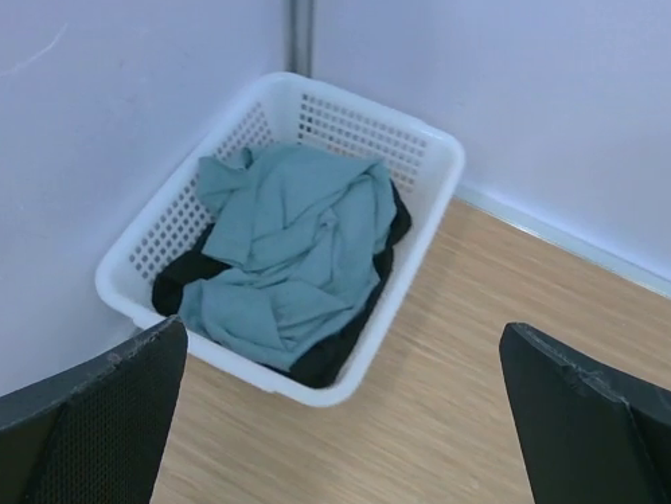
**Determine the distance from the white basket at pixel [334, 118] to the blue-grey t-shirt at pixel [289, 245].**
about 0.174m

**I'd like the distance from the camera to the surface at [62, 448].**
about 0.085m

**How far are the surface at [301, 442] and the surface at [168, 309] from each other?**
about 0.189m

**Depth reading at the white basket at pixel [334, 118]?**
about 0.646m

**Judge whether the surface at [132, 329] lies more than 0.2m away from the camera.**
yep

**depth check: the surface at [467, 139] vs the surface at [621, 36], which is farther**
the surface at [467, 139]

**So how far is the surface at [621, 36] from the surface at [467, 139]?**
about 0.211m

